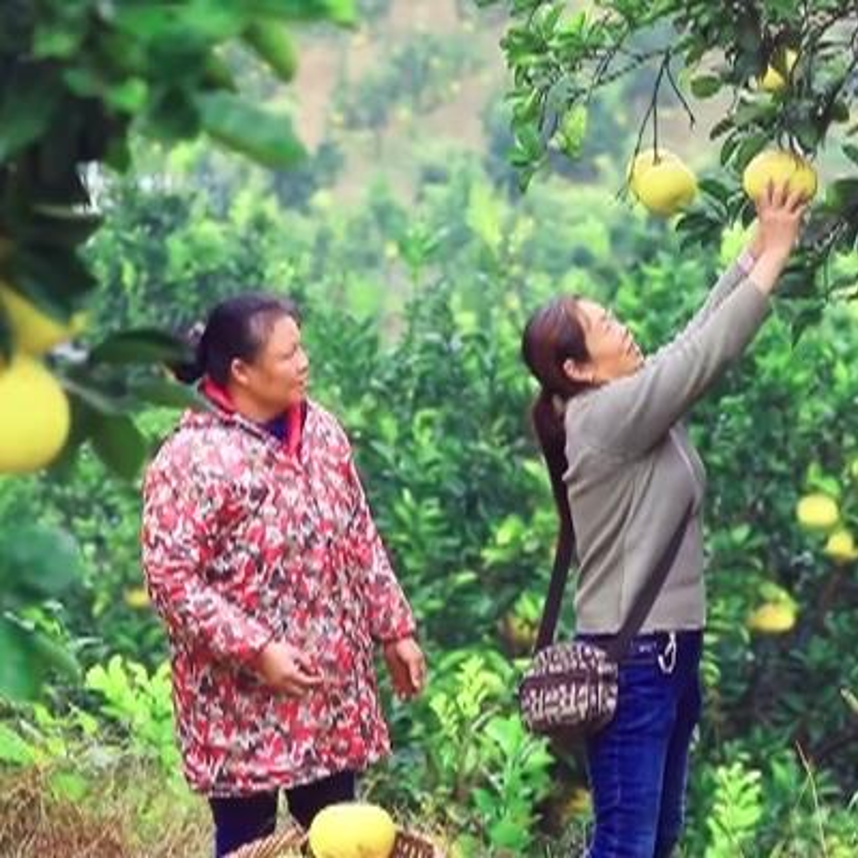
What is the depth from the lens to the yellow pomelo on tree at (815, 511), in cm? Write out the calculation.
Edges: (795, 511), (839, 511)
Actual size across the view ≈ 11.5 cm
Apparent size = 839 - 795 = 44 px
Focal length ≈ 4490 px
Distance = focal length * actual size / apparent size = 4490 * 11.5 / 44 = 1173.5 cm
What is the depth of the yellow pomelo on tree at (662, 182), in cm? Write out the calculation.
Edges: (628, 182), (697, 182)
Actual size across the view ≈ 10.6 cm
Apparent size = 697 - 628 = 69 px
Distance = focal length * actual size / apparent size = 4490 * 10.6 / 69 = 689.8 cm
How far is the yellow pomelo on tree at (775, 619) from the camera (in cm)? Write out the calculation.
Edges: (749, 618), (796, 618)
Actual size across the view ≈ 12.2 cm
Apparent size = 796 - 749 = 47 px
Distance = focal length * actual size / apparent size = 4490 * 12.2 / 47 = 1165.5 cm
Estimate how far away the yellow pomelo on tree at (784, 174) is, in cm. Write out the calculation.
Edges: (742, 176), (817, 176)
Actual size across the view ≈ 10.8 cm
Apparent size = 817 - 742 = 75 px
Distance = focal length * actual size / apparent size = 4490 * 10.8 / 75 = 646.6 cm
